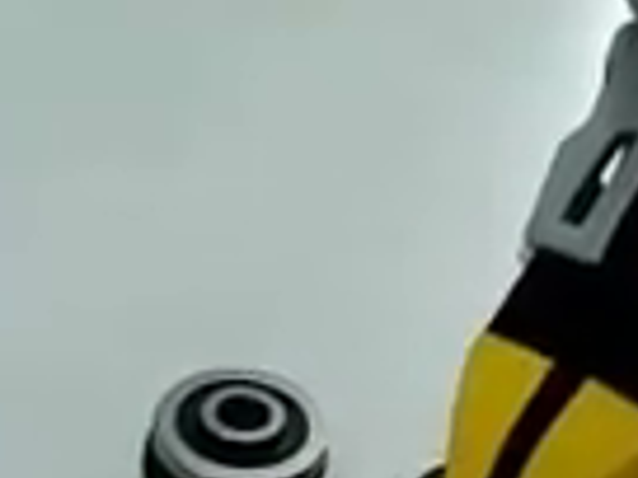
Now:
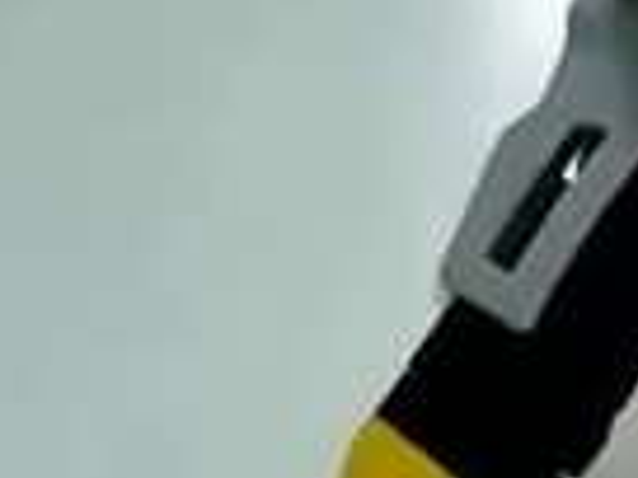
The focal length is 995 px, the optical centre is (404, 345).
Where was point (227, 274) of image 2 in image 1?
[275, 159]
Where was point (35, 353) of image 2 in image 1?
[132, 173]
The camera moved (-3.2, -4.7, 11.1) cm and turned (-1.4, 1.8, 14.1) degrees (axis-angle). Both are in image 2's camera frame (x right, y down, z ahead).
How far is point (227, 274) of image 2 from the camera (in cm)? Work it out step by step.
In image 1: (275, 159)
Lens distortion: small
Without the rotation = (275, 159) rotated by (1.4, -1.8, -14.1) degrees = (198, 174)
Disparity in y = 174 − 274 = -100 px
Pixels from centre = 174 − 345 = -171 px
Depth = (focal length × move down − pixels from centre × move ahead) / disparity = (995 × (-4.7) − (-171) × 11.1) / (-100) = (-4676.5 − (-1898.1)) / (-100) = -2778.4 / (-100) = 27.8 cm
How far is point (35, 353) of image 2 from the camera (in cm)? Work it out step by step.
In image 1: (132, 173)
Lens distortion: too large to triangulate
Estimated depth ≈ 24.2 cm
